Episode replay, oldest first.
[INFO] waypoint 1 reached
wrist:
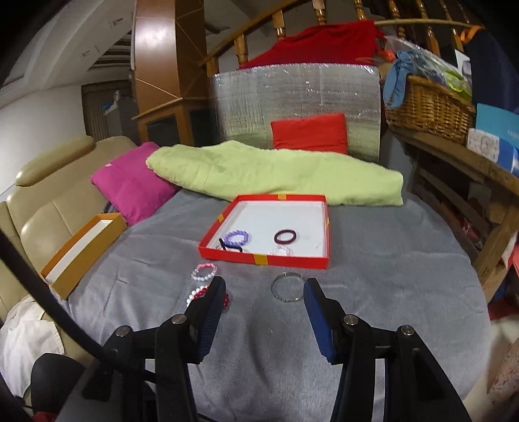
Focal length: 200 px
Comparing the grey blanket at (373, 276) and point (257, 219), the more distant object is point (257, 219).
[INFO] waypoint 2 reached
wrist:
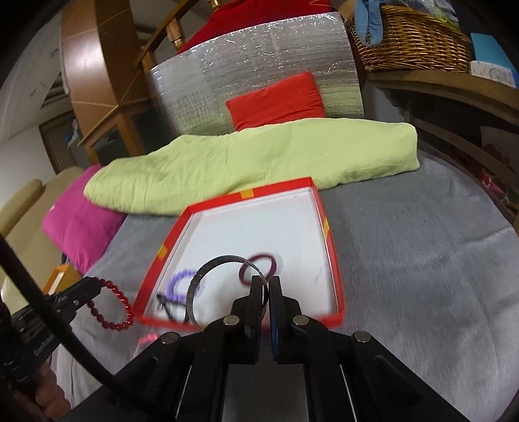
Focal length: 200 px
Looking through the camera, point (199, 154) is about 18.6 inches away.
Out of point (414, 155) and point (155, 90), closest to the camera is point (414, 155).
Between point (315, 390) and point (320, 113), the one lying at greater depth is point (320, 113).
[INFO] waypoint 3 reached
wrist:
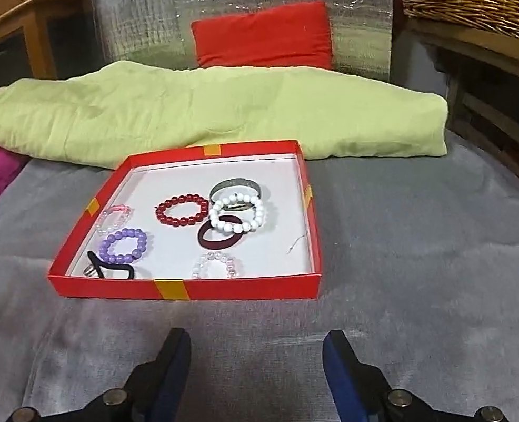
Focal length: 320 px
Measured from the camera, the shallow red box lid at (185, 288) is 10.3 inches away.
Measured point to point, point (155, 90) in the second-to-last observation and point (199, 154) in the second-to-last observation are 28.4 inches apart.
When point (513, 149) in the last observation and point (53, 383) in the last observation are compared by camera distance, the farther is point (513, 149) in the last observation.
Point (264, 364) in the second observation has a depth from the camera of 6.3 inches.
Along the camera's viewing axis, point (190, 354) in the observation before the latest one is 2.4 inches out.
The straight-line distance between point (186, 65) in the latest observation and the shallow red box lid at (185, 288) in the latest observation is 36.9 inches.
